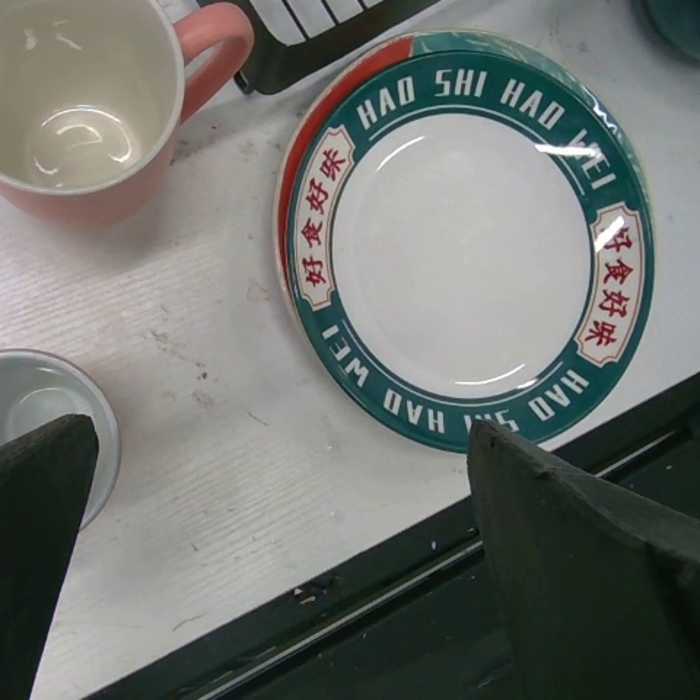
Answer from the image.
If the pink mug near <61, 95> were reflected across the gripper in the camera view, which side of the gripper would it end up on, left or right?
right
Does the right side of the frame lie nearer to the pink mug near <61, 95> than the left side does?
no
